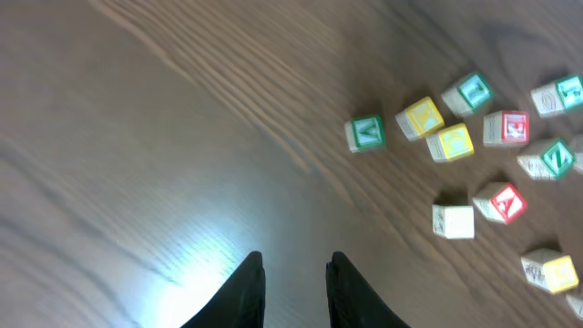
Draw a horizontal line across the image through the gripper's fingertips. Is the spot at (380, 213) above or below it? In the image, the spot at (380, 213) is above the gripper's fingertips.
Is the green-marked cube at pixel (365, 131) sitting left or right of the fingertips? The green-marked cube at pixel (365, 131)? right.
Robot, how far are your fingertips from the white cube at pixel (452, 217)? About 0.256 meters.
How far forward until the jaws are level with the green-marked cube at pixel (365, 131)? The green-marked cube at pixel (365, 131): 0.210 meters.
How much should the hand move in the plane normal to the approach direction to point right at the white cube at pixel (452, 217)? It's 0.159 meters right and 0.105 meters down in the gripper's frame.
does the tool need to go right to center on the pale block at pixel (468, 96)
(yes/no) yes
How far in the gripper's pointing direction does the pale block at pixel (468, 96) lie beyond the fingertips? That'd be 0.229 meters.
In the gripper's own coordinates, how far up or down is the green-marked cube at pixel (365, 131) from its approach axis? Move the gripper 0.028 meters down.
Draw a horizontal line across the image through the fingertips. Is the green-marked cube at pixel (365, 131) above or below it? The green-marked cube at pixel (365, 131) appears above the fingertips in the image.
